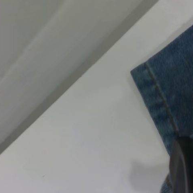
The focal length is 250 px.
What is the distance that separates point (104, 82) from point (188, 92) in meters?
0.077

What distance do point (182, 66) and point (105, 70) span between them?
0.231 ft

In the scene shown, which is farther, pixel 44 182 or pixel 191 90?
pixel 44 182

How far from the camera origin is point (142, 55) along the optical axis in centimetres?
21.8

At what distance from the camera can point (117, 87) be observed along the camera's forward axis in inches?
8.87

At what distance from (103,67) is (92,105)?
1.51 inches

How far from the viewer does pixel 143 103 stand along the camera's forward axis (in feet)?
0.698

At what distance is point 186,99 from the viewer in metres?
0.188

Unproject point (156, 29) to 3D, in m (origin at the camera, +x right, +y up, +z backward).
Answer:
(0.052, 0.058, -0.214)

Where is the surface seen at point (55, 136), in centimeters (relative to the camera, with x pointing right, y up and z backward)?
(-4.2, -4.1, -25.1)

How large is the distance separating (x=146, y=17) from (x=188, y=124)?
0.328 feet

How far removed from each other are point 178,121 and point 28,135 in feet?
0.516

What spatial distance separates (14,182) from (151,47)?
20.0cm

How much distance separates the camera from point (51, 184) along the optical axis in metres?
0.247

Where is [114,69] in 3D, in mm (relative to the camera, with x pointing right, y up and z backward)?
(17, 25, -228)

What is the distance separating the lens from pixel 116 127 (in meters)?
0.222

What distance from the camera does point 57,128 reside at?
250mm

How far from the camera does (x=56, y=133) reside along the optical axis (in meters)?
0.250

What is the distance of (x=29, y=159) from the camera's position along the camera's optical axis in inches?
10.32
